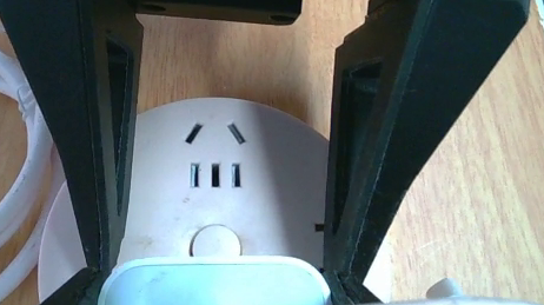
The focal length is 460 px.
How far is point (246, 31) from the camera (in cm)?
19.7
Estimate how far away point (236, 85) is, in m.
0.187
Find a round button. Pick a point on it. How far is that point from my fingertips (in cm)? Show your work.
Where the fingertips would meet: at (217, 296), depth ≈ 9.5 cm
Round button: at (213, 239), depth ≈ 13.3 cm
Ahead = object depth - fingertip depth = 13.3 - 9.5 = 3.8 cm
Right of the fingertips ≈ -0.1 cm
Down from the fingertips ≈ -0.3 cm
Total distance = √(ahead² + right² + down²) = √(3.8² + (-0.1)² + (-0.3)²) = 3.8 cm
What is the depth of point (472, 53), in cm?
8.9
